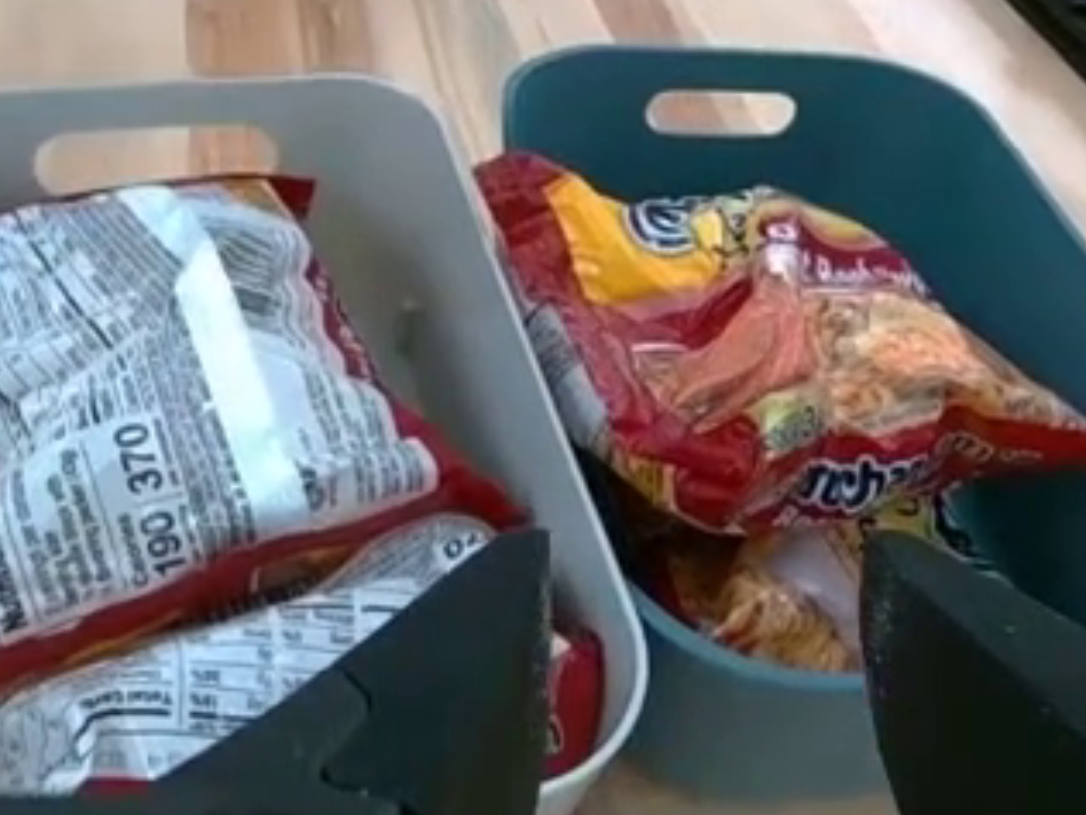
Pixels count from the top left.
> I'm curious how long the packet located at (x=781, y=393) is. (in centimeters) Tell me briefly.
Physically, the packet located at (x=781, y=393) is about 12.5 cm in length.
